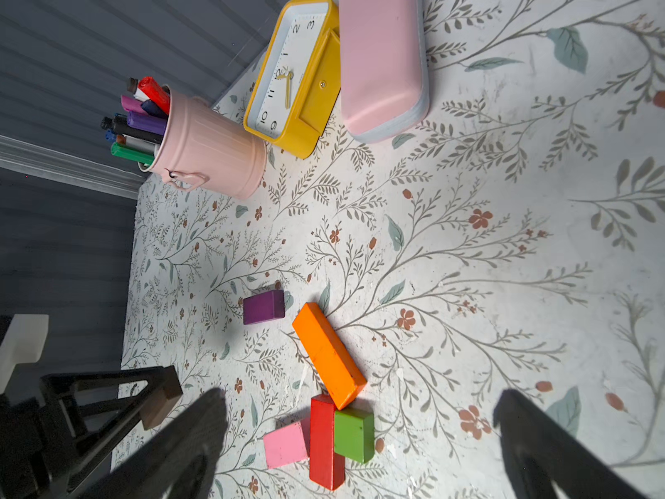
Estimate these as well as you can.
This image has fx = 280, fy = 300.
**With respect to the TCP, which is closer, the red block at pixel (324, 440) or the green cube at pixel (353, 434)?**
The green cube

**In the image from the wrist camera, what shift lines the gripper up on the pink block at pixel (285, 443)? Round it. Don't use digits.**
Left eight centimetres, then down eighteen centimetres

**Relative to my gripper, is the orange bar at pixel (328, 354) on the left or the right?**
Left

**how far is the pink block at pixel (285, 443) in front of gripper along the direction its pointing
Round it. Don't use digits.**
Nine centimetres

